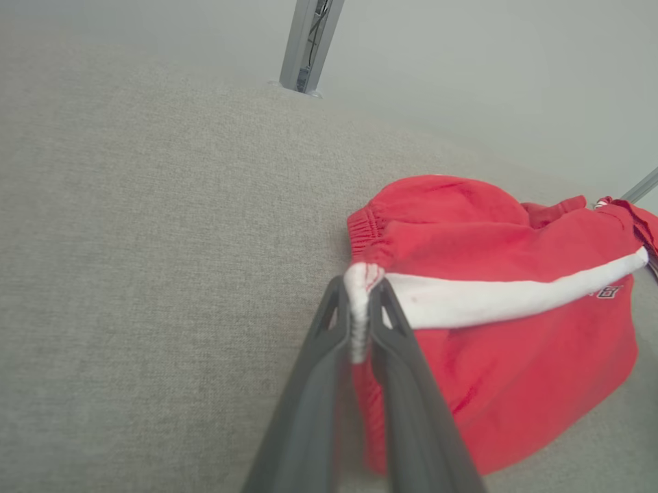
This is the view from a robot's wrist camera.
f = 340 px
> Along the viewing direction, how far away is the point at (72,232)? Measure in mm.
170 millimeters.
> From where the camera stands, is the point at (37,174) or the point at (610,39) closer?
The point at (37,174).
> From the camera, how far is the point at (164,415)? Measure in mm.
132 millimeters.
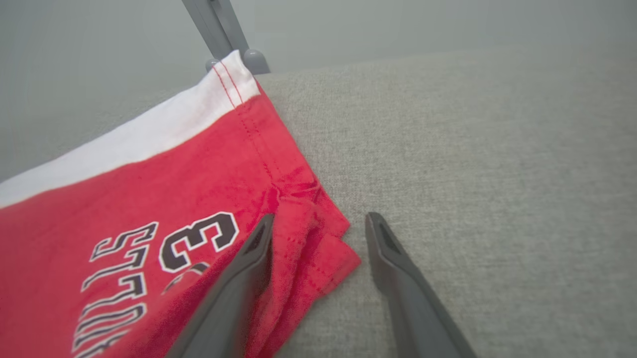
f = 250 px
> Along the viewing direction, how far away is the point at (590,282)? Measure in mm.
73 millimeters.
